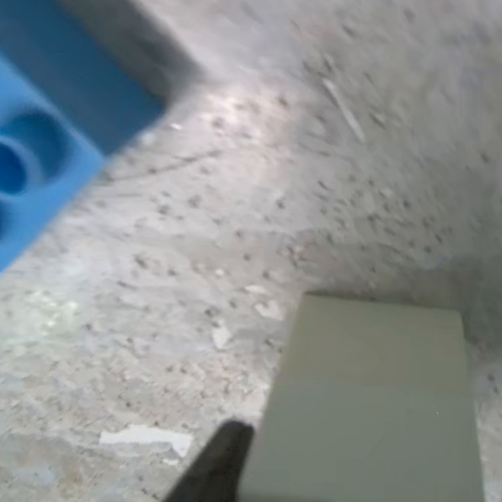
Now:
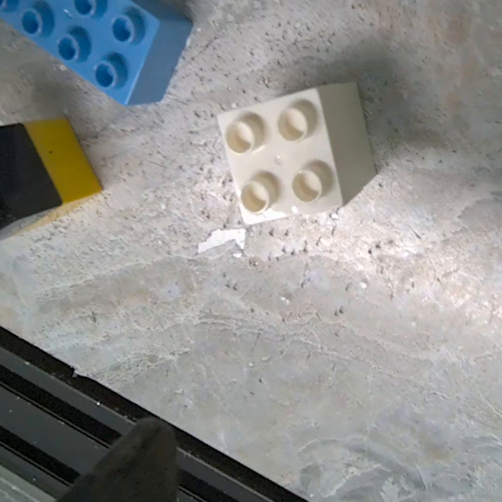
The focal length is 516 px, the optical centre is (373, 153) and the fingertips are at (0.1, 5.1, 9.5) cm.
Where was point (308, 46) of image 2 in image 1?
[396, 232]
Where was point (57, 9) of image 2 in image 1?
out of view
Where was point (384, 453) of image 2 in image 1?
out of view
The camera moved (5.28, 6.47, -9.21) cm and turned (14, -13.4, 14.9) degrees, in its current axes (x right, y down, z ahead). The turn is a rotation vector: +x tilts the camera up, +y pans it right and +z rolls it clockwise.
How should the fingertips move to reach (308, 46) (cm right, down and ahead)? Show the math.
In image 1: (396, 232)
Lens distortion: small
With the camera's turn undone = (396, 232) rotated by (-14, 13.4, -14.9) degrees = (566, 348)
Parallax in y = 348 - 46 = 302 px
Pixels from centre = 348 - 153 = 195 px
Depth = (focal length * move down - pixels from centre * move ahead) / parallax = (516 * 6.47 - 195 * (-9.21)) / 302 = (3338.52 - (-1795.95)) / 302 = 5134.47 / 302 = 17.0 cm
Right of the camera ~ -2.1 cm
Down from the camera ~ -3.3 cm
From the fingertips = (right, down, depth) - fingertips = (-2.1, -3.3, 17.0) - (0.1, 5.1, 9.5) = (-2.2, -8.4, 7.5) cm
If I closed now, would that point be between the fingertips? no
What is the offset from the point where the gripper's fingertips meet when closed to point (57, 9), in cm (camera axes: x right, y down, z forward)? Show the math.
In image 1: out of view, so can't triangulate
Estimated depth ~ 17.2 cm
Right of the camera ~ -10.6 cm
Down from the camera ~ -4.5 cm
From the fingertips = (right, down, depth) - fingertips = (-10.6, -4.5, 17.2) - (0.1, 5.1, 9.5) = (-10.7, -9.6, 7.7) cm
If I closed now, would that point be between the fingertips? no
